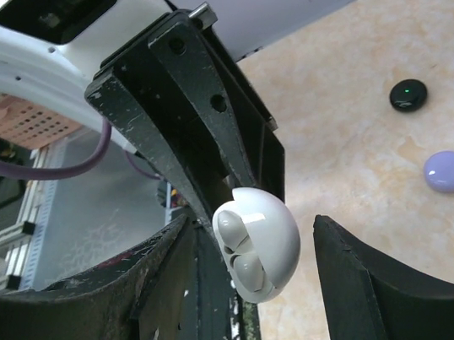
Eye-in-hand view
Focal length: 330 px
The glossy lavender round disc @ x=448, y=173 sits 31 centimeters from the gripper's fingertips.
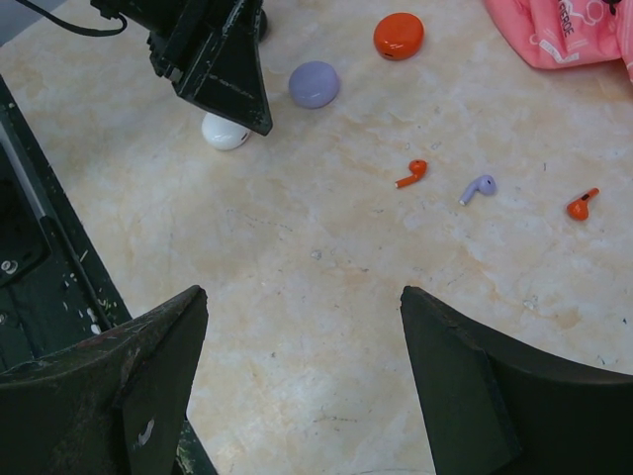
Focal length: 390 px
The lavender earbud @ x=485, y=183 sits 23 centimeters from the gripper's fingertips.
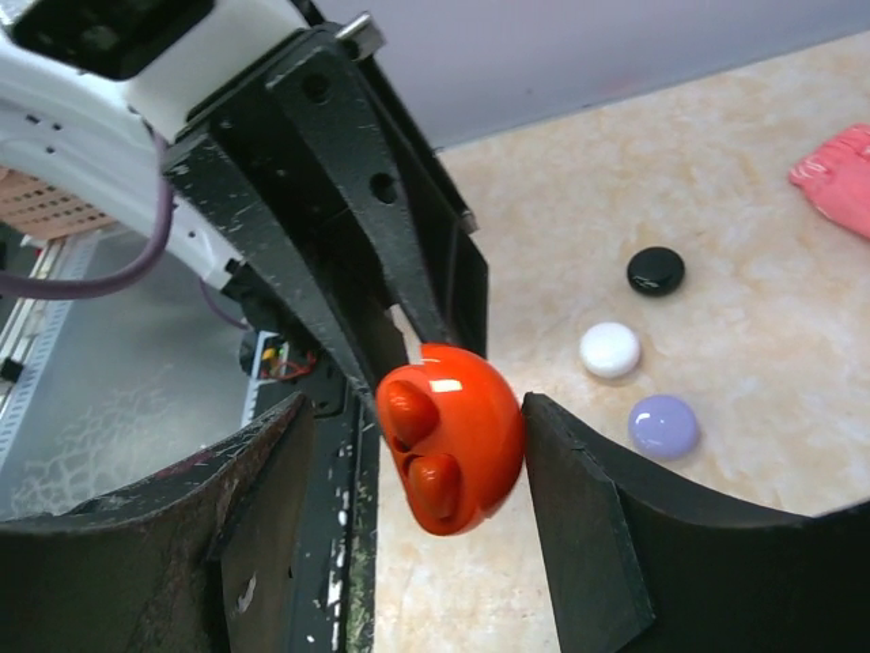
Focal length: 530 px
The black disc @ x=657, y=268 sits 38 centimeters from the gripper's fingertips.
